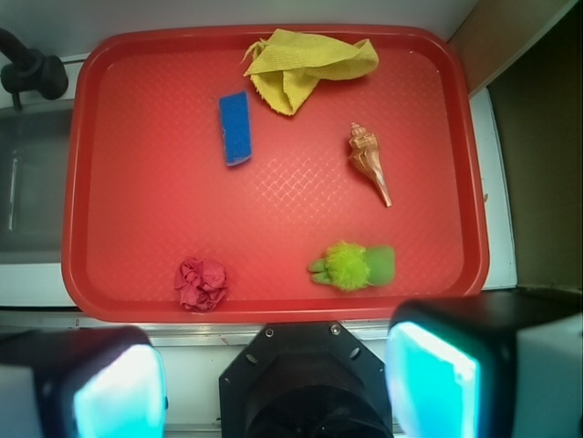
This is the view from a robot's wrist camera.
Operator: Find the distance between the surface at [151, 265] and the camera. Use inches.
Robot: 11.3 inches.
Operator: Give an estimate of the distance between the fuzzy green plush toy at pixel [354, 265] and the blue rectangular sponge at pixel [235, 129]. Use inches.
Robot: 6.5 inches.
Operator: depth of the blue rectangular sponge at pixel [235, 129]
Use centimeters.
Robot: 28.4 centimeters.
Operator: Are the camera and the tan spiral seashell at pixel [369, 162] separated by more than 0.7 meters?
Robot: No.
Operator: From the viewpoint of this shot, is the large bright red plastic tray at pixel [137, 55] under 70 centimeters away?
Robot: Yes.
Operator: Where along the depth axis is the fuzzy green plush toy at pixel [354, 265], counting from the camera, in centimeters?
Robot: 25.7 centimeters.
